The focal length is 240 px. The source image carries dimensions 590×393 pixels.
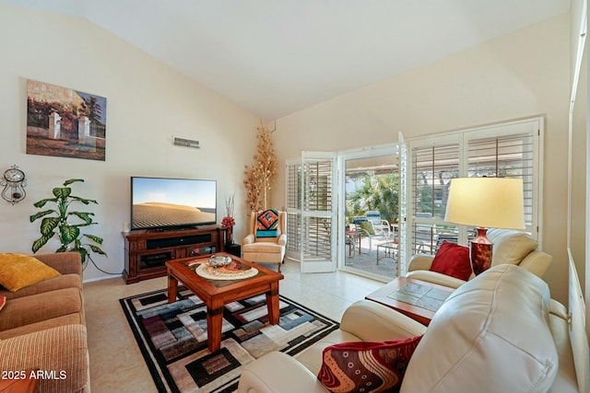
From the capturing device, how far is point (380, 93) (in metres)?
3.46

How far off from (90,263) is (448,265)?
4.49 metres

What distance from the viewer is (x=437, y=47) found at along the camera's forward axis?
8.89ft

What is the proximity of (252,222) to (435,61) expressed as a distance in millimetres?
3583

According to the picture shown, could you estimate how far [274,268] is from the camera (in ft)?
13.9

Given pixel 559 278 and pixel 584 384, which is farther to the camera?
pixel 559 278

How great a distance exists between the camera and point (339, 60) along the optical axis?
314cm

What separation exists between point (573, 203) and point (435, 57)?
2187 millimetres

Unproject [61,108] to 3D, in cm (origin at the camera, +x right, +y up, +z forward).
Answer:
(-312, 118, 324)

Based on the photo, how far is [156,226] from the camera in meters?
3.72

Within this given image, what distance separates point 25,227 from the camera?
3057 millimetres

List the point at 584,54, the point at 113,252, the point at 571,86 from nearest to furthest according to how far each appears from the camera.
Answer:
the point at 584,54, the point at 571,86, the point at 113,252

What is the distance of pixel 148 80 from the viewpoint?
3893 mm

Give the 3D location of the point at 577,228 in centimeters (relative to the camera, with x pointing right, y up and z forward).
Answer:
(148, -17, 127)

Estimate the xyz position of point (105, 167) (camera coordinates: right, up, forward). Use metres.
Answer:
(-2.77, 0.43, 3.54)

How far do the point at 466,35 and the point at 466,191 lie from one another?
79.2 inches

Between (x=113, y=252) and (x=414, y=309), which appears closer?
(x=414, y=309)

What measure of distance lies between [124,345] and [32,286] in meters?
0.84

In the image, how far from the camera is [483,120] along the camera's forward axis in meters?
2.61

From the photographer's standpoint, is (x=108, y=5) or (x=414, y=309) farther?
(x=108, y=5)

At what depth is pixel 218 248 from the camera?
4.18 m

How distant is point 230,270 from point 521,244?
7.68 feet

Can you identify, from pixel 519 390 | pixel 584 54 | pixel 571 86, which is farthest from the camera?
pixel 571 86
